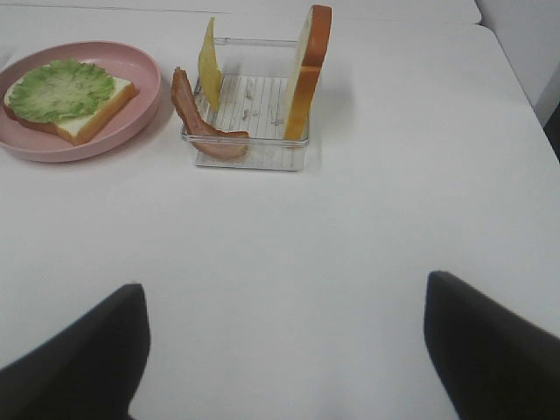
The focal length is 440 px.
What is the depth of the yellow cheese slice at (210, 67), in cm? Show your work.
Actual size: about 10.2 cm
Edges: (210, 19), (210, 105)
Size in pixels = 105 - 19 = 86 px
Distance from the camera = focal length * actual size / size in pixels = 440 * 10.2 / 86 = 52.2 cm
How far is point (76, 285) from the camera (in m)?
0.390
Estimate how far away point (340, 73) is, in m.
0.597
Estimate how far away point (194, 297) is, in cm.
38.4
